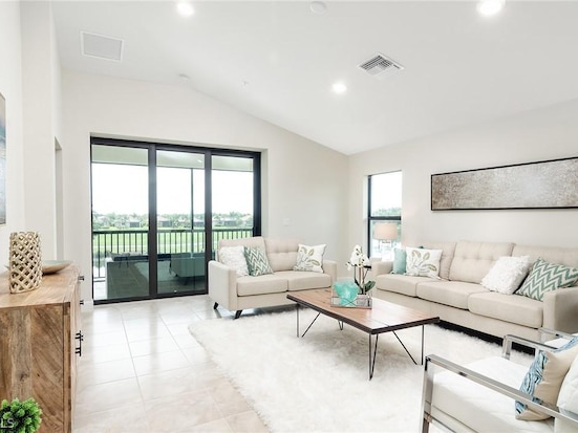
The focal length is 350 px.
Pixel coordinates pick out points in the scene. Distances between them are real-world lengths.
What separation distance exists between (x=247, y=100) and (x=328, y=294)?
3076mm

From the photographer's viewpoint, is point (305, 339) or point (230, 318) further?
point (230, 318)

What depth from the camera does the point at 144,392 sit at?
98.7 inches

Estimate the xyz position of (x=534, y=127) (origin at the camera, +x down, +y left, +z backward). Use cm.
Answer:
(-94, -259, -382)

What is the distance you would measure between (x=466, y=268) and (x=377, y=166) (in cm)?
230

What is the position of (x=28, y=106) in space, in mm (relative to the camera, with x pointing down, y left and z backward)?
(-955, 2256, -3015)

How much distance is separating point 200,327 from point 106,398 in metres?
1.48

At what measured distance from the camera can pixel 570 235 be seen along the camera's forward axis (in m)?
3.56

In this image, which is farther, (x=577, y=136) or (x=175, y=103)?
(x=175, y=103)

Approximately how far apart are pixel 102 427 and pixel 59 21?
376 cm

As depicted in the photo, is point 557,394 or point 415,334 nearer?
point 557,394

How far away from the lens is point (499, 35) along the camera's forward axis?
287cm

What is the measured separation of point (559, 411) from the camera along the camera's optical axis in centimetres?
132

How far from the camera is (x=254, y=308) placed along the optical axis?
178 inches

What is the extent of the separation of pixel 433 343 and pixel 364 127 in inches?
120

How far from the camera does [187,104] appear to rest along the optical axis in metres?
5.27

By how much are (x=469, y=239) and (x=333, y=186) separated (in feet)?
8.52

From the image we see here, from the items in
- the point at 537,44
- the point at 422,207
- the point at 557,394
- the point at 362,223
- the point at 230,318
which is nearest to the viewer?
the point at 557,394

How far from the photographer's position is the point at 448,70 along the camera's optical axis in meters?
3.46

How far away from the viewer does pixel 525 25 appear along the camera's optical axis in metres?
2.73

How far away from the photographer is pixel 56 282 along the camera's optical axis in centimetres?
200

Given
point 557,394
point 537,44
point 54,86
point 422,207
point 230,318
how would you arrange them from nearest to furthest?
1. point 557,394
2. point 537,44
3. point 54,86
4. point 230,318
5. point 422,207

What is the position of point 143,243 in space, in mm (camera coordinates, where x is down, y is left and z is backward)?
(409, 2188, -5258)
